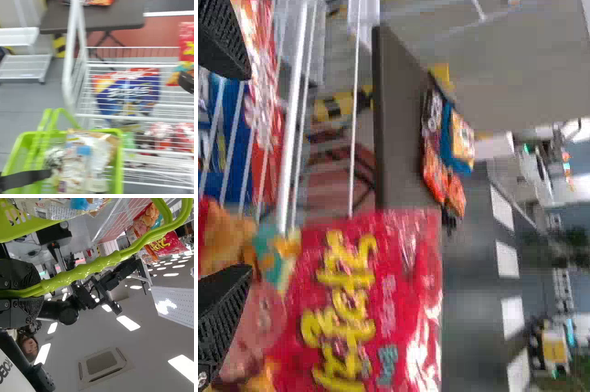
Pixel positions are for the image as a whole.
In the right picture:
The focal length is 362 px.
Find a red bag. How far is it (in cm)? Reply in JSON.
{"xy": [374, 304], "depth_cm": 27.7}
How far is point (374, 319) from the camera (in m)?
0.272
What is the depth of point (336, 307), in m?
0.271
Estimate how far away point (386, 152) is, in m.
1.100
